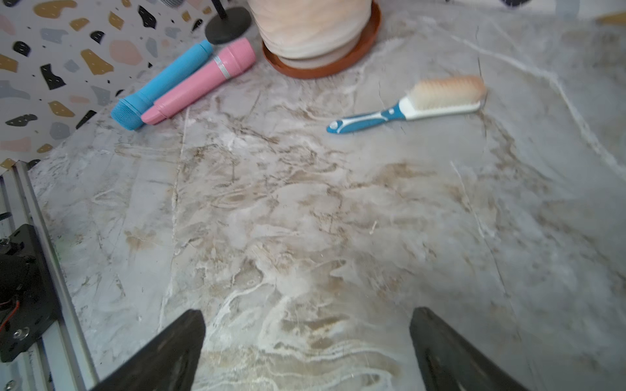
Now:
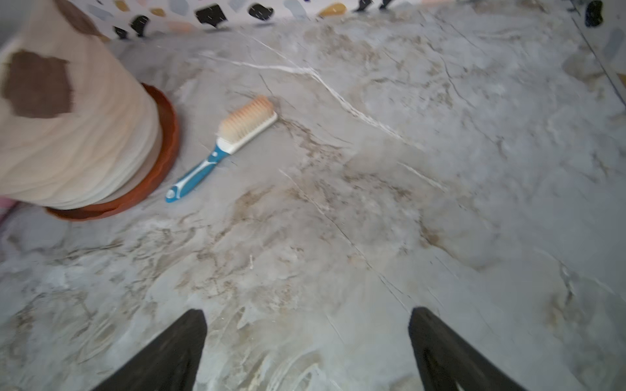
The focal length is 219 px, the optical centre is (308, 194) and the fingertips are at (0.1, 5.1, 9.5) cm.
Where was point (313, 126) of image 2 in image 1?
[521, 139]
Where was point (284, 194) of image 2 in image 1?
[444, 188]
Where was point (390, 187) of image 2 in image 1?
[612, 271]
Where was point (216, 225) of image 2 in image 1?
[356, 175]
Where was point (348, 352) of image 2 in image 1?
out of view
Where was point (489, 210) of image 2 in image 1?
out of view
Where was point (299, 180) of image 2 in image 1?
[470, 184]
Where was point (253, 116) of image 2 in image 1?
[456, 93]
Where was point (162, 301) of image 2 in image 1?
[283, 205]
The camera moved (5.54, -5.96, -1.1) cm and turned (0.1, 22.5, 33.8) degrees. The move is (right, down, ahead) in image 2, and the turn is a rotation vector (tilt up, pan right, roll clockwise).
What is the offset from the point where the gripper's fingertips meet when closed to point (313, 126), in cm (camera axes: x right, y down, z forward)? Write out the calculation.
Same point in image 1: (521, 139)
Lens distortion: small, but non-square pixels can throw off triangulation
Depth by eye ~ 32.3 cm
Right of the camera ~ 0.8 cm
Down from the camera ~ -9.2 cm
From the fingertips = (right, down, depth) - fingertips = (0.8, -9.2, 32.3) - (0.1, 5.1, 9.5) = (0.7, -14.3, 22.8) cm
If I closed now, would that point be between the fingertips? no
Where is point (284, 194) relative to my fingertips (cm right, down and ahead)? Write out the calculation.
Same point in image 1: (444, 188)
Lens distortion: small
With the camera's turn undone = (444, 188) rotated by (-0.1, -22.5, -33.8) degrees = (326, 147)
Disparity in y = 147 - 194 = -47 px
Pixels from centre = 147 - 194 = -47 px
Depth = (focal length * move down - pixels from centre * move ahead) / disparity = (219 * (-5.96) - (-47) * (-1.1)) / (-47) = (-1305.24 - 51.7) / (-47) = -1356.94 / (-47) = 28.9 cm
Right of the camera = (x - centre x) * depth / focal length = (284 - 308) * 28.9 / 219 = -3.2 cm
Down from the camera = (y - centre y) * depth / focal length = (194 - 194) * 28.9 / 219 = 0.0 cm
From the fingertips = (right, down, depth) - fingertips = (-3.2, 0.0, 28.9) - (0.1, 5.1, 9.5) = (-3.3, -5.1, 19.4) cm
If I closed now, would that point be between the fingertips? no
